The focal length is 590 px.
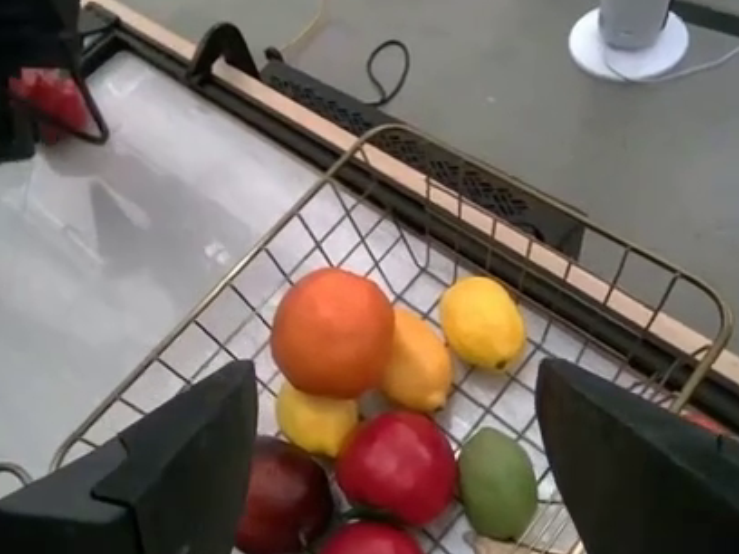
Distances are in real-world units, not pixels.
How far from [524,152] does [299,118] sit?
117.4cm

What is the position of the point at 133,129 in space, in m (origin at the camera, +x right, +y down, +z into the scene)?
(-0.245, -0.153, 0.598)

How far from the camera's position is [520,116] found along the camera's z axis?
5.420ft

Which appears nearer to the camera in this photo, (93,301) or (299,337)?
(299,337)

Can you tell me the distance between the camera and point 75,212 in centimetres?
55.7

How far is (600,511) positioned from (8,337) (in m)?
0.544

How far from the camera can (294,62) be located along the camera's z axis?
1978 millimetres

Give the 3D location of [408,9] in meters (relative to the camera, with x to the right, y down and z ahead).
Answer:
(0.128, -0.893, 1.984)

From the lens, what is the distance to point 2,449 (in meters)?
0.447

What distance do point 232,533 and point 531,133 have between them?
5.422 ft

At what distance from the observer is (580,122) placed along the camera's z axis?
62.97 inches

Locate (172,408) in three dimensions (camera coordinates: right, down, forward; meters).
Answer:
(-0.028, 0.019, 0.082)

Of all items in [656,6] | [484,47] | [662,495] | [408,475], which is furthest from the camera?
[484,47]

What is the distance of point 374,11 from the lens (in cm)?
201.2

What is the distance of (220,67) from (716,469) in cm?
61.0

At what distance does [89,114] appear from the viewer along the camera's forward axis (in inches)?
24.21

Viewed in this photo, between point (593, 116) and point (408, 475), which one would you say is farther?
point (593, 116)

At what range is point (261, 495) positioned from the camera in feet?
1.089

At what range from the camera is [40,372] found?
47.6 cm

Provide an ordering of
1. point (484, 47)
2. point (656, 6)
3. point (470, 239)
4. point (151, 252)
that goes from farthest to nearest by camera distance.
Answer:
point (484, 47)
point (656, 6)
point (151, 252)
point (470, 239)

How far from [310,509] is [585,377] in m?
0.278

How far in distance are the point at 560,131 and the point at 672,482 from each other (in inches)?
65.18
